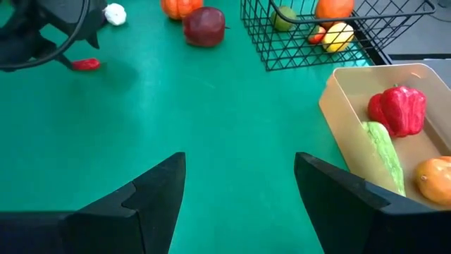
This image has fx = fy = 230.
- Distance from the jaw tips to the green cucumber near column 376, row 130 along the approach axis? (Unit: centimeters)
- 20.1 centimeters.
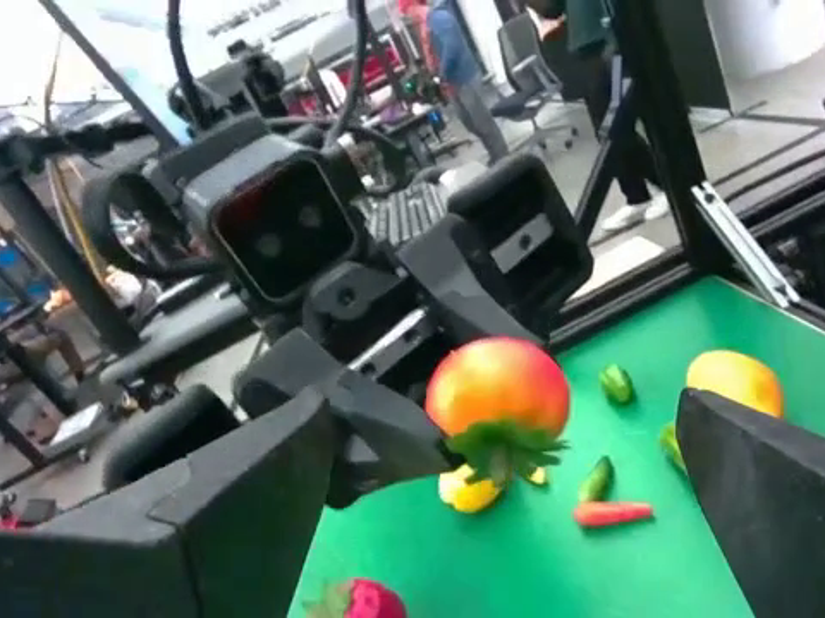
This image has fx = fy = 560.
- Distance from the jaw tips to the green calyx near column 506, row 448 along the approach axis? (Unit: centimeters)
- 1.3 centimeters.
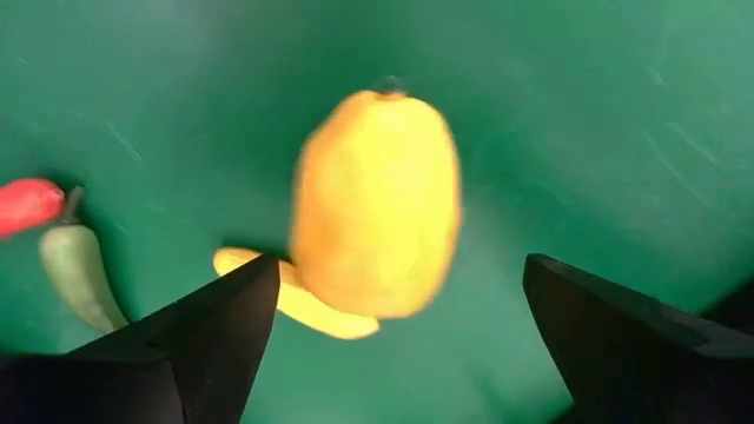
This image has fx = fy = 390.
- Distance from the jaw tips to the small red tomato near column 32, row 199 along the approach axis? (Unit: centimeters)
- 2.0 centimeters.
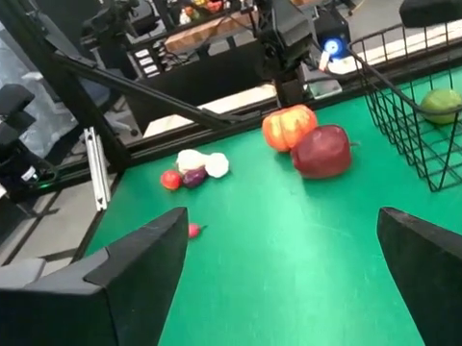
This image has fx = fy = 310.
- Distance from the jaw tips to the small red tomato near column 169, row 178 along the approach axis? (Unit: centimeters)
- 36.9 centimeters.
